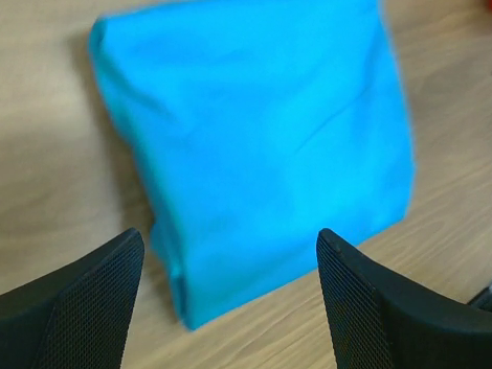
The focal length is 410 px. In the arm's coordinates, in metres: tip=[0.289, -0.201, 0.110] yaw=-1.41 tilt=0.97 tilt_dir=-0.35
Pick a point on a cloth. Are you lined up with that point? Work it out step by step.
Cloth: at (256, 102)
Where the gripper would land, going straight down: (131, 210)
Offset right in the image ≈ 0.070 m
Offset up in the image ≈ 0.062 m
Image right, in the arm's axes = (cos(yaw), sin(yaw)) = (cos(-1.41), sin(-1.41)) = (0.160, -0.987)
Image up, in the arm's axes = (-sin(yaw), cos(yaw)) = (0.987, 0.160)
Move = offset right × image right + offset up × image up = 0.070 × (0.160, -0.987) + 0.062 × (0.987, 0.160) = (0.072, -0.059) m
Goal = tip + move = (0.289, -0.201) + (0.072, -0.059) = (0.361, -0.260) m
Length of the move = √(0.072² + (-0.059)²) = 0.093 m
Lined up (within 0.02 m)? 0.093 ≥ 0.02, so no
